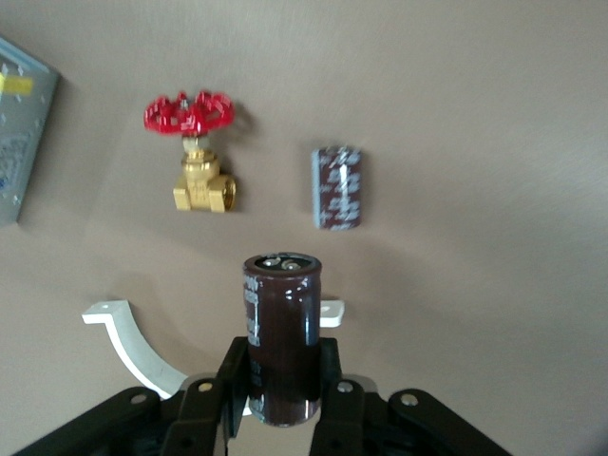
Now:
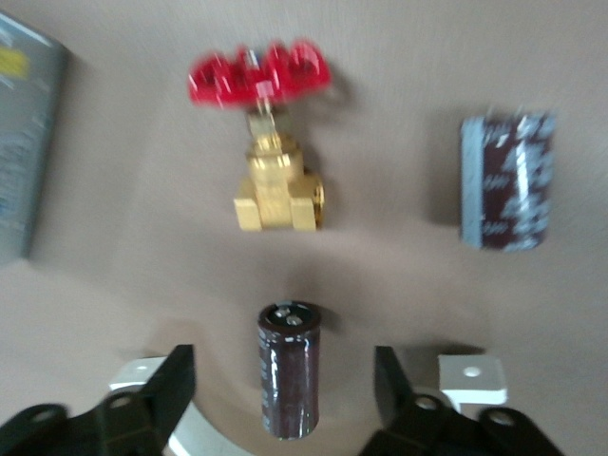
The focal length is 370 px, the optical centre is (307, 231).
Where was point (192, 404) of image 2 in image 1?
[141, 336]
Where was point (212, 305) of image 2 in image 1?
[158, 262]
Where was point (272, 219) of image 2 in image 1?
[197, 203]
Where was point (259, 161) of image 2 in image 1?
[189, 165]
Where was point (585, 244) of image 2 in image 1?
[392, 230]
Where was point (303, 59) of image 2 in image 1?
[215, 107]
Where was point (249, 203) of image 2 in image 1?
[182, 192]
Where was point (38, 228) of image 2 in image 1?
[29, 200]
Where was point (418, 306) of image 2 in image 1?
hidden
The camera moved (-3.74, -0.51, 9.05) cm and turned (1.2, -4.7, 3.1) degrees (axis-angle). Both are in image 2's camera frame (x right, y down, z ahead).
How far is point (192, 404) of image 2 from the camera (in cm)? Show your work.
In image 1: (141, 336)
Lens distortion: small
Without the rotation = (141, 336) rotated by (-1.2, 4.7, -3.1) degrees = (181, 349)
Disparity in y = 349 - 404 = -55 px
Pixels from centre = 349 - 231 = 118 px
Depth = (focal length * move down - pixels from centre * move ahead) / disparity = (370 * (-0.51) - 118 * 9.05) / (-55) = (-188.7 - 1067.9) / (-55) = -1256.6 / (-55) = 22.8 cm
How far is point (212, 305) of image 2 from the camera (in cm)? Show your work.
In image 1: (158, 262)
Lens distortion: small
Without the rotation = (158, 262) rotated by (-1.2, 4.7, -3.1) degrees = (194, 276)
Disparity in y = 276 - 305 = -29 px
Pixels from centre = 276 - 231 = 45 px
Depth = (focal length * move down - pixels from centre * move ahead) / disparity = (370 * (-0.51) - 45 * 9.05) / (-29) = (-188.7 - 407.25) / (-29) = -595.95 / (-29) = 20.6 cm
